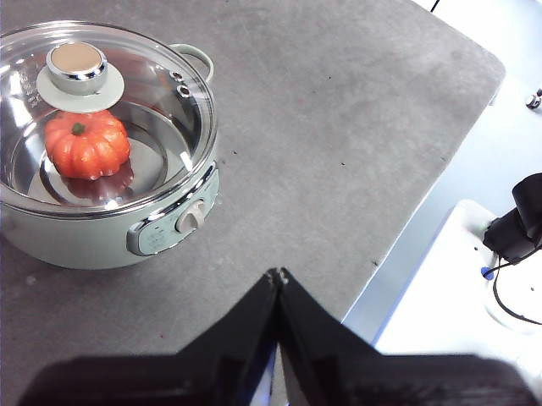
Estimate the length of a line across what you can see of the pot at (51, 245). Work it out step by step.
Physical size ≈ 26.6 cm
Edge pixels: (109, 24), (109, 268)
Size in the image = 268 - 24 = 244 px
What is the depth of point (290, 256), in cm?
48.9
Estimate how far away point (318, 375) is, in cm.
6.8
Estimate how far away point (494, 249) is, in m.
0.528
